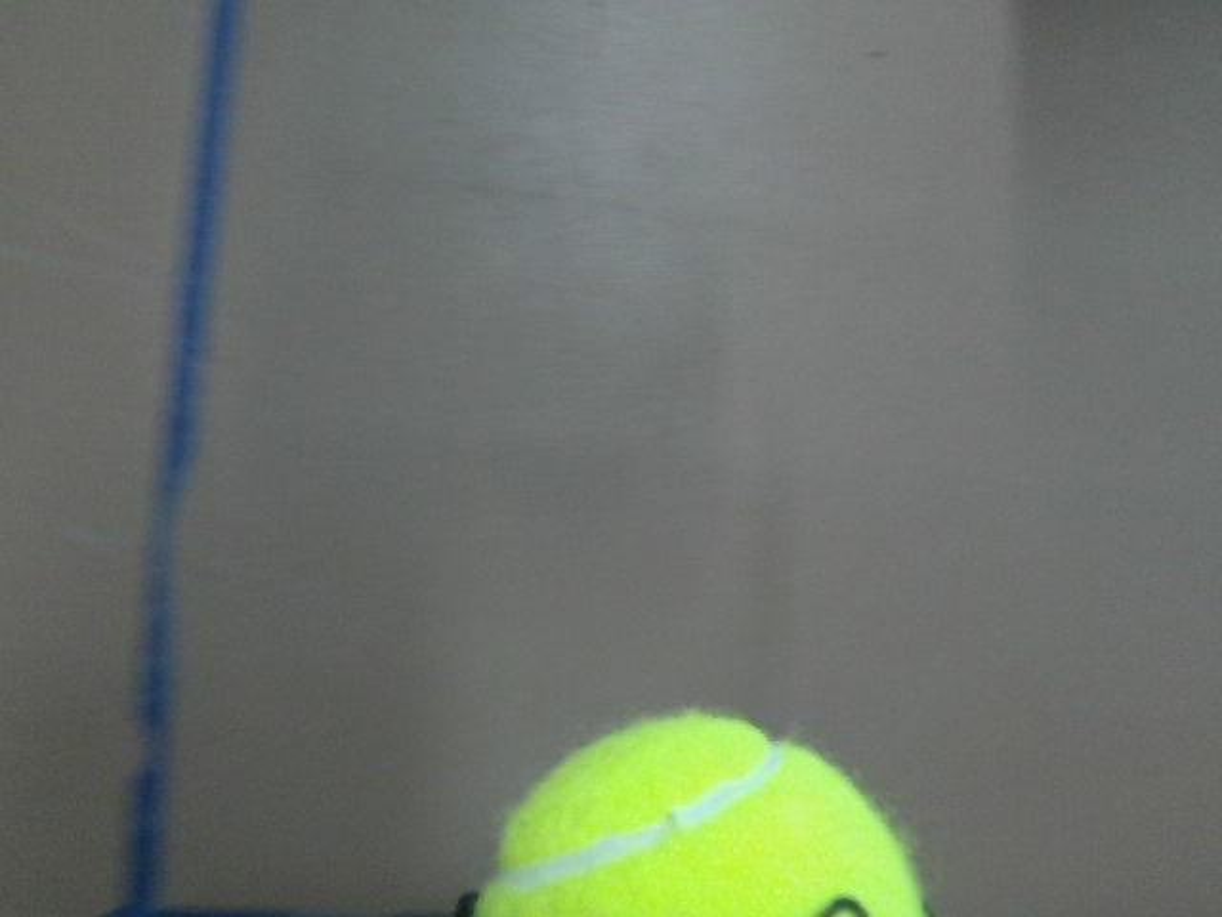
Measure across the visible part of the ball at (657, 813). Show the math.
Actual span ≈ 6.5 cm
Edges: (510, 813), (881, 813)
Apparent span = 881 − 510 = 371 px
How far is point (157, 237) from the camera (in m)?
0.278
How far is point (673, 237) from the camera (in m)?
0.300
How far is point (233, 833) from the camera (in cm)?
26.6
